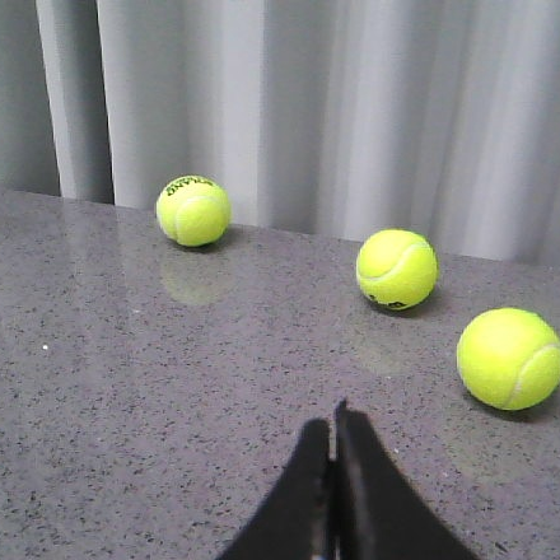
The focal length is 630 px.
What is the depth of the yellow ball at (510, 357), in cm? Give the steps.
Real span ~ 6.4 cm
Endpoints: (510, 308), (510, 409)
Span in the image = 409 - 308 = 101 px
Depth = focal length * real span / span in the image = 630 * 6.4 / 101 = 39.9 cm
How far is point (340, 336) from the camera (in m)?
0.487
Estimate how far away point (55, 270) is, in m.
0.545
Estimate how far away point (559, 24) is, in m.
0.536
